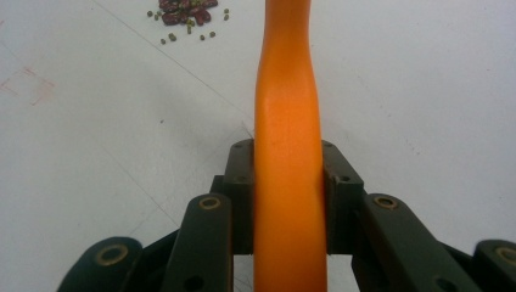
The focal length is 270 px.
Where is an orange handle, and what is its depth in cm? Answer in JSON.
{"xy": [289, 201], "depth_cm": 8.0}
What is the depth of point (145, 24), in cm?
25.3
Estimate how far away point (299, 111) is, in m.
0.09
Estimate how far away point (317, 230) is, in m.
0.08
